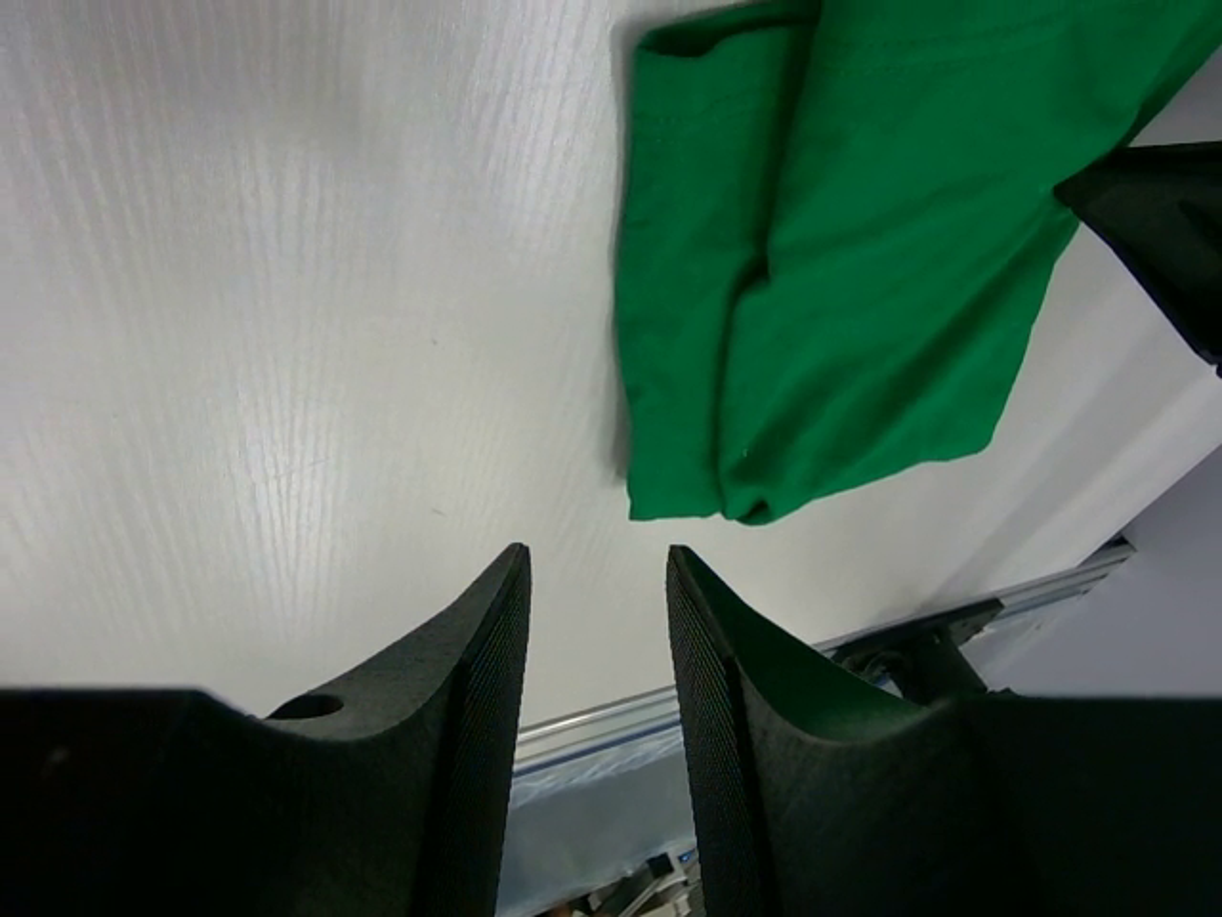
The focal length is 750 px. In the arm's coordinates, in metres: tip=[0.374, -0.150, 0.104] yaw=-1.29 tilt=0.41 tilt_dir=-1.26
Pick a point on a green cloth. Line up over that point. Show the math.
Green cloth: pixel (846, 230)
Where the gripper would land: (462, 295)
Gap right in the image ≈ 0.109 m
Gap up in the image ≈ 0.005 m
Image right, in the arm's axes = (cos(yaw), sin(yaw)) = (cos(-1.29), sin(-1.29)) = (0.277, -0.961)
Image up, in the arm's axes = (-sin(yaw), cos(yaw)) = (0.961, 0.277)
Move = gap right · image right + gap up · image up = 0.109 · (0.277, -0.961) + 0.005 · (0.961, 0.277) = (0.035, -0.103) m
Goal = tip + move = (0.374, -0.150) + (0.035, -0.103) = (0.409, -0.253) m
Length of the move = √(0.035² + (-0.103)²) = 0.109 m
Lined up before moving (within 0.02 m)? 0.109 ≥ 0.02, so no
